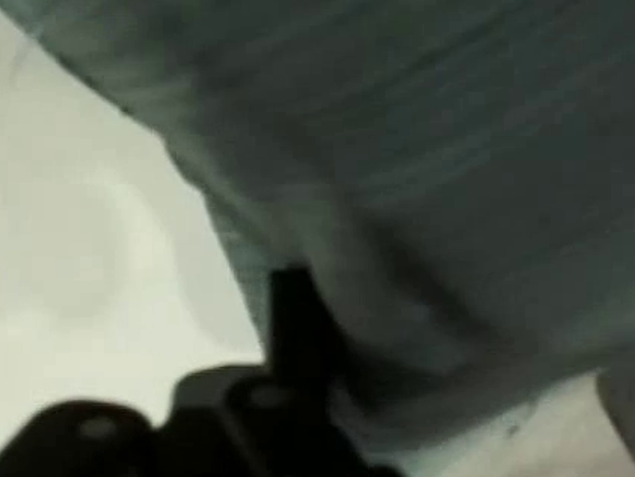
the spot at pixel x=156, y=311 rearward offset from the spot at pixel x=469, y=289 = 30.8 cm.
distance between the spot at pixel x=112, y=329 and the spot at pixel x=59, y=98 = 10.6 cm.
viewer distance to the spot at pixel x=32, y=130 = 41.1 cm.
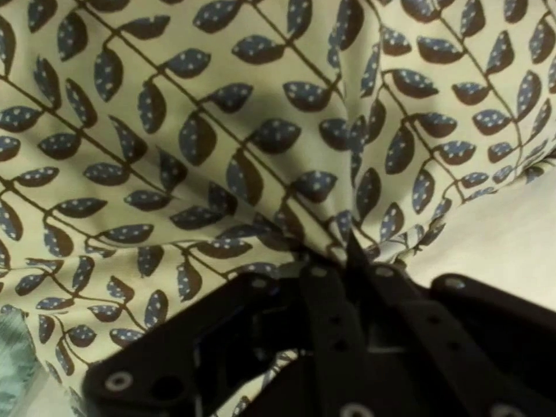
the spot at pixel x=391, y=287 rearward offset from the spot at pixel x=482, y=394 = 4.6 cm.
distance between the spot at pixel x=519, y=393 and the spot at pixel x=273, y=153 = 8.7 cm.
viewer distance to the spot at pixel x=416, y=395 = 8.5 cm.
